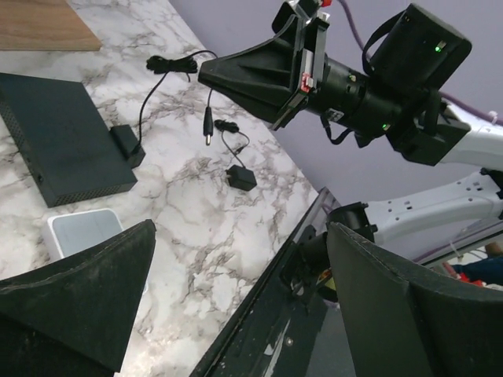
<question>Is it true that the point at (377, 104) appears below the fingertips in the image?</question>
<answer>no</answer>
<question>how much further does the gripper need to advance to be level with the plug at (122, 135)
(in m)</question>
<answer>0.229 metres</answer>
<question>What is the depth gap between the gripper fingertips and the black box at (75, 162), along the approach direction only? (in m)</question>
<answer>0.159 metres</answer>
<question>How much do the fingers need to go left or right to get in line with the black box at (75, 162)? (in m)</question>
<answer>left: 0.189 metres</answer>
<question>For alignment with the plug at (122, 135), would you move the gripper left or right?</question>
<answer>left</answer>
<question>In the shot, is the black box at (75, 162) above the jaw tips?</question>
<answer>yes</answer>
